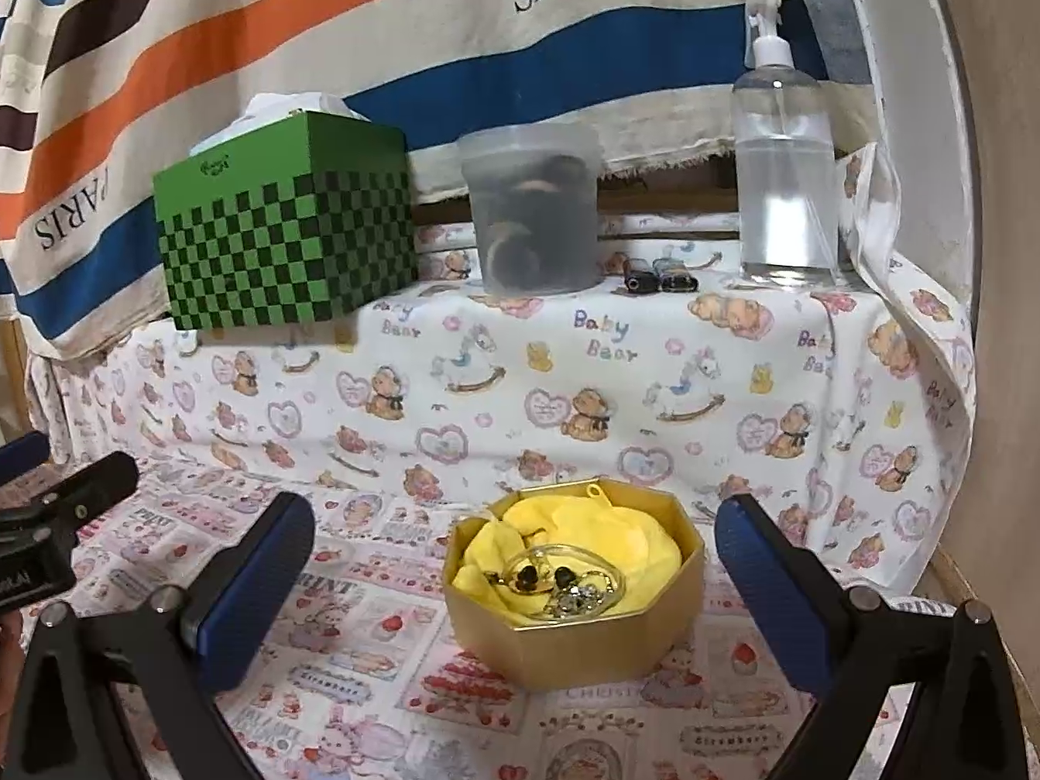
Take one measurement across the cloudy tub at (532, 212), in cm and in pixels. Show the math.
Physical size ≈ 8.0 cm
Edge pixels: (471, 216), (597, 202)
Apparent size = √((597 - 471)² + (216 - 202)²) = 127 px
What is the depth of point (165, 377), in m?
0.364
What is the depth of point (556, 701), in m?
0.162
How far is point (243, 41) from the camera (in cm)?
32.4
